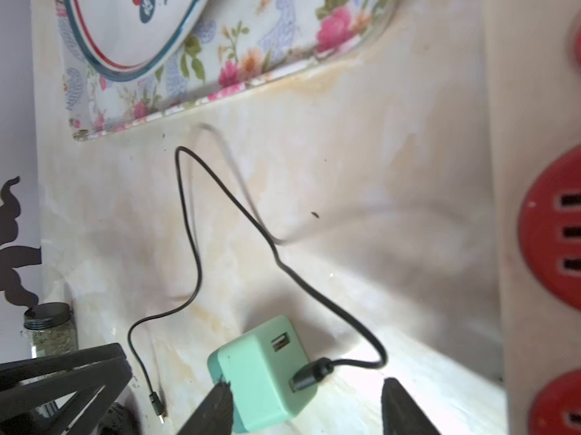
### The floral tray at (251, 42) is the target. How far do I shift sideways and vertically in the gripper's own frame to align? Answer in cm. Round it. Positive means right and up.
[-3, 11]

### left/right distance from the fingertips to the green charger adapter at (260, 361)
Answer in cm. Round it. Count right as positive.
-2

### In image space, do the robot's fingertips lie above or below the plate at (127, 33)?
Below

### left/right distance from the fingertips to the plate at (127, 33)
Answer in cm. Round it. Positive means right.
-12

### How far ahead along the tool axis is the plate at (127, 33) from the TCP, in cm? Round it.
16

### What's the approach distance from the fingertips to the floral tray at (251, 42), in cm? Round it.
10

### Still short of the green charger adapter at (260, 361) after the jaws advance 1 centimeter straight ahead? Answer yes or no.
Yes

